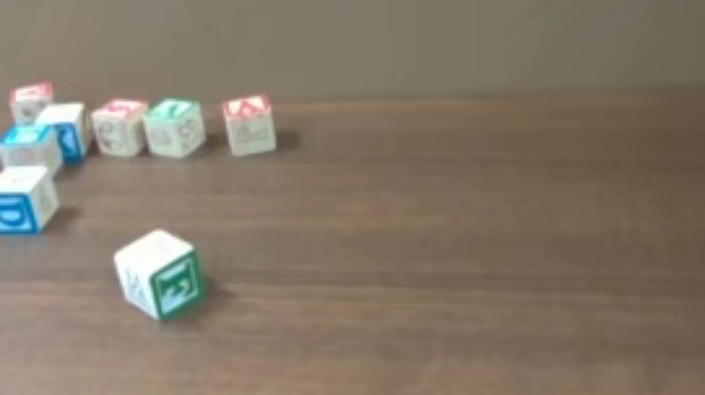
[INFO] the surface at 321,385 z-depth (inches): 15.0
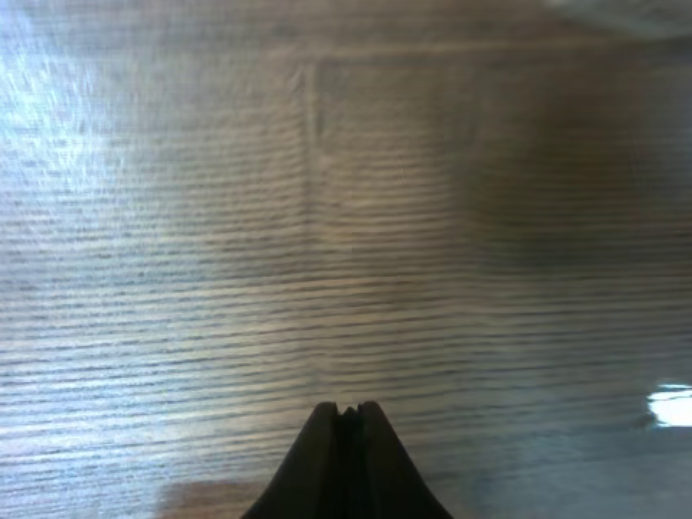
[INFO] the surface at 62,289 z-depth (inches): 4.5
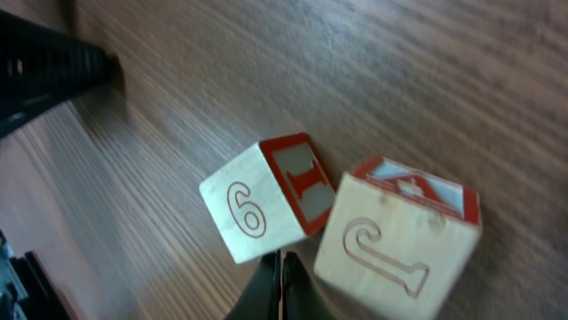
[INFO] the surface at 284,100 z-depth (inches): 4.2
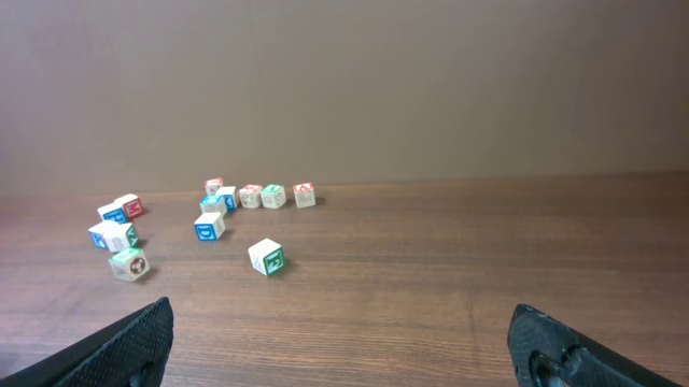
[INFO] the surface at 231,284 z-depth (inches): 16.5
